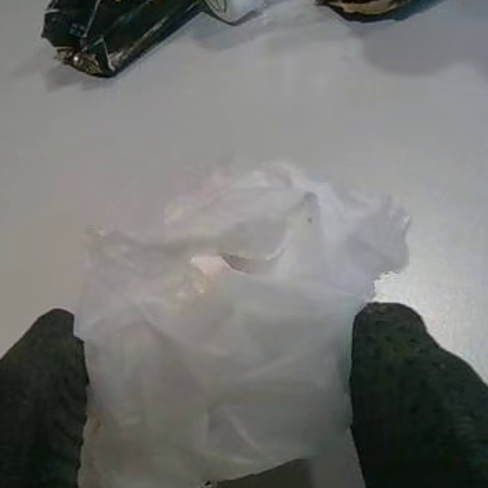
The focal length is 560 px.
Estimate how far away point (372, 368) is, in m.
0.082
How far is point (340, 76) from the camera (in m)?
0.197
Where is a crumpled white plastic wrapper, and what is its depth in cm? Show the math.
Pixel: (241, 321)
Endpoints: (172, 203), (295, 460)
Apparent size = sqrt((295 - 172)^2 + (460 - 203)^2) = 285 px
Real size: about 4.7 cm
Depth = focal length * real size / apparent size = 560 * 4.7 / 285 = 9.2 cm
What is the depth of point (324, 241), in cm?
9.2
